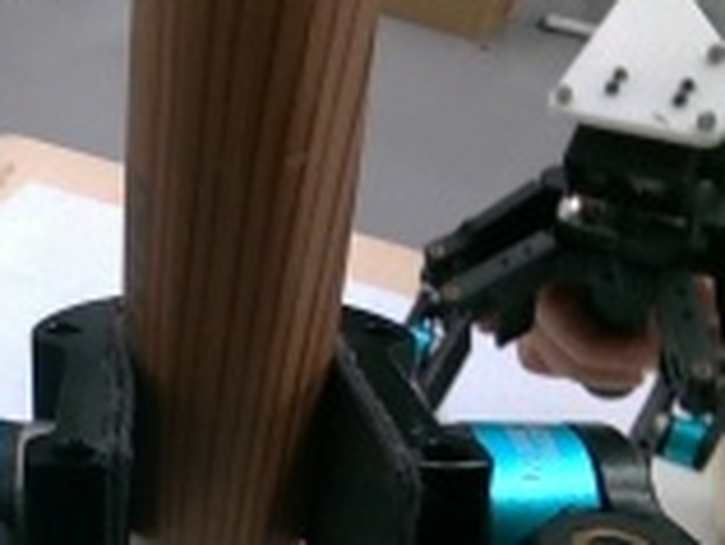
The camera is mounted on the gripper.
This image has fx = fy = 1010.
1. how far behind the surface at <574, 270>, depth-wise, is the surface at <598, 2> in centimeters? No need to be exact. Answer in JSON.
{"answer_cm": 347}
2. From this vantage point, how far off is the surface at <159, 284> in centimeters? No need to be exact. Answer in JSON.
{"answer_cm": 9}
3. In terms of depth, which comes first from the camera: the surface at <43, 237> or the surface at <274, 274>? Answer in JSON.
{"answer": "surface at <274, 274>"}
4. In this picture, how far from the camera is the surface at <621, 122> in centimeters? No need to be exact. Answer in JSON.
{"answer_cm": 36}
